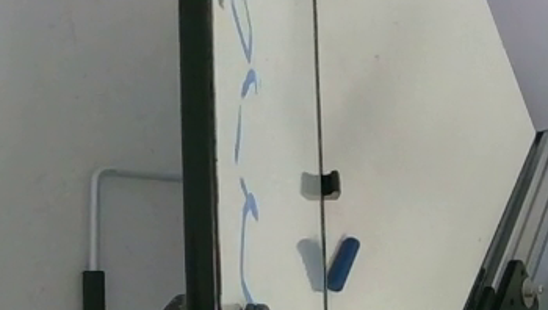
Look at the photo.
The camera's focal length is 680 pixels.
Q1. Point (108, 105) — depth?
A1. about 334 mm

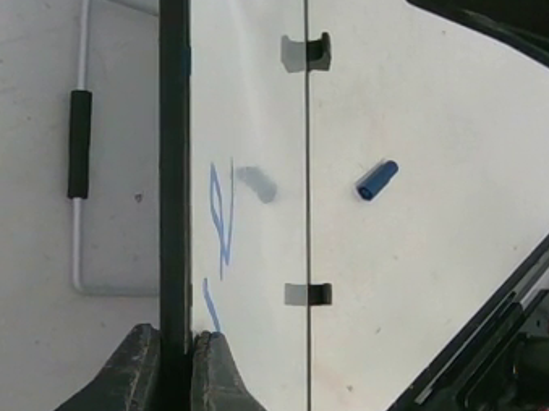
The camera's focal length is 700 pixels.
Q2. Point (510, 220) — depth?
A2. about 670 mm

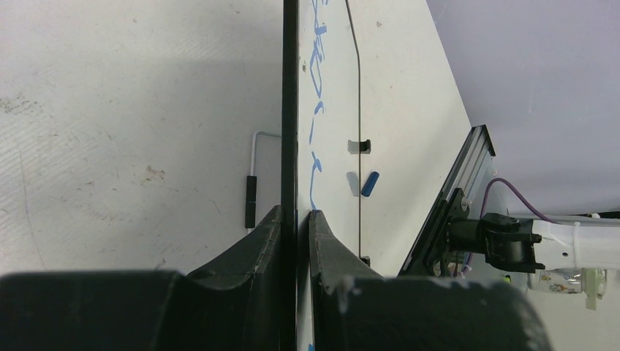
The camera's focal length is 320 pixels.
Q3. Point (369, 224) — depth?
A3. about 452 mm

